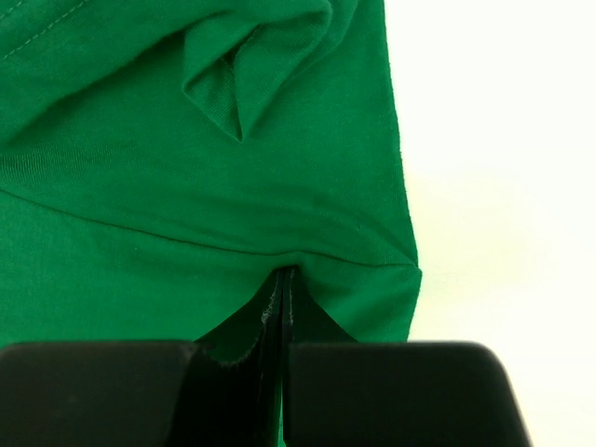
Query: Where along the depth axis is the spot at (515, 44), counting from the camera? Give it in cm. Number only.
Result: 13.2
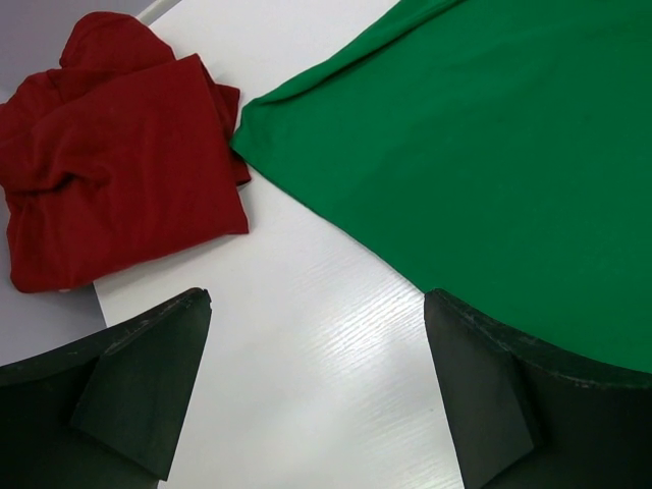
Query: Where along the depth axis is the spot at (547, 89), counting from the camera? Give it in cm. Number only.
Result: 33.4
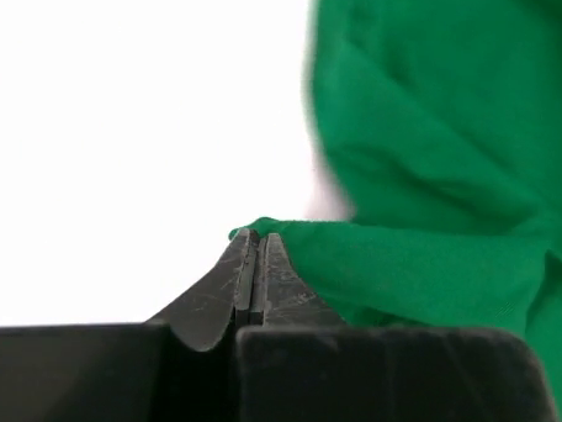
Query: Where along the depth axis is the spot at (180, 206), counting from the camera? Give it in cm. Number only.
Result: 23.4
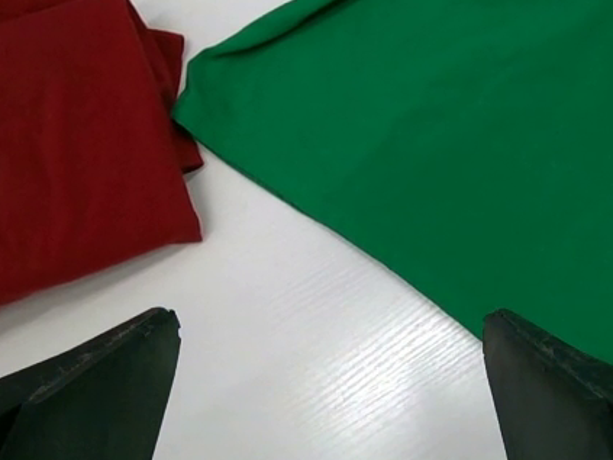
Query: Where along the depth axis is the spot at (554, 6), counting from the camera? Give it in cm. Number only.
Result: 35.3
